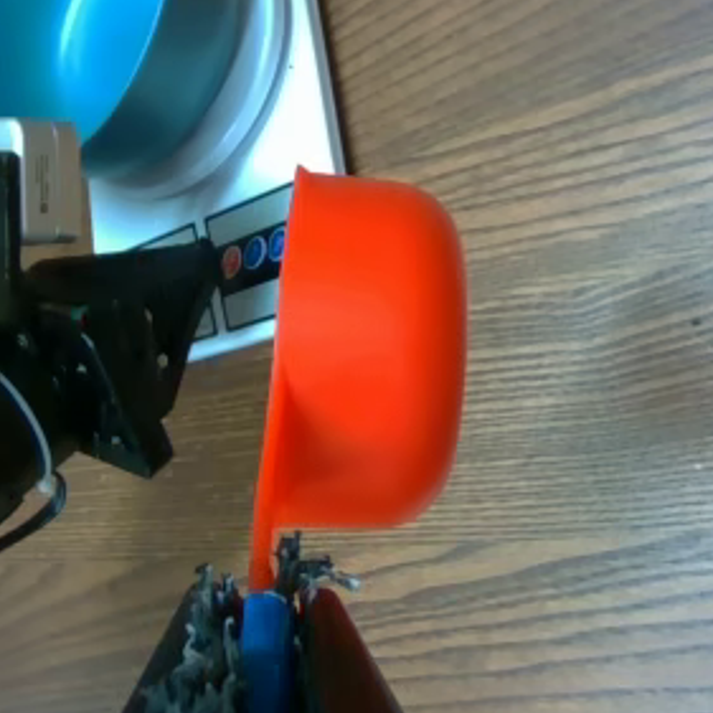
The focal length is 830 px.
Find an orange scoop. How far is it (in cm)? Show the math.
Position in the image: (371, 356)
Opposite edges: (273, 380), (460, 402)
Size in pixels = sqrt((460 - 273)**2 + (402 - 380)**2) = 188 px
Real size ~ 2.7 cm
Depth = focal length * real size / size in pixels = 830 * 2.7 / 188 = 11.9 cm
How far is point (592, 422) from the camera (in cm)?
30.0
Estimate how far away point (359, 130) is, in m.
0.372
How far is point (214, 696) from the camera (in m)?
0.066
